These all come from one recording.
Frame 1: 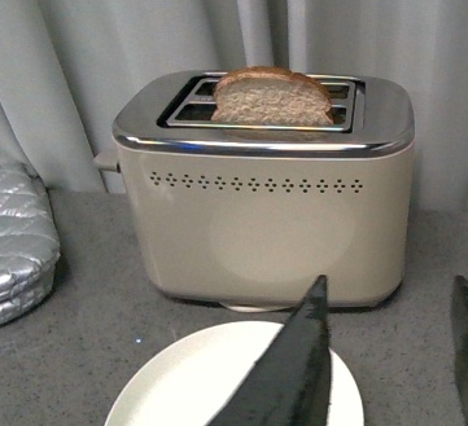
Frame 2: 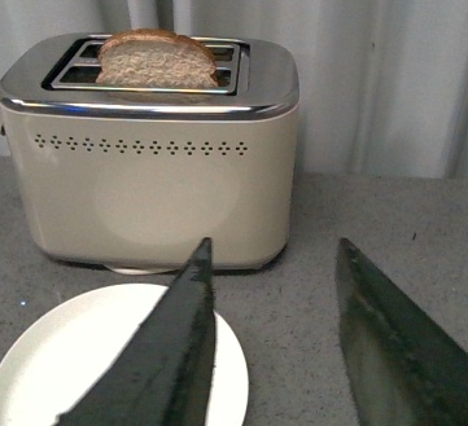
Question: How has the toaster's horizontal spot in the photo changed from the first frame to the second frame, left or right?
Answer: Left

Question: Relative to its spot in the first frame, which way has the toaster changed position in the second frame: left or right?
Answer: Left

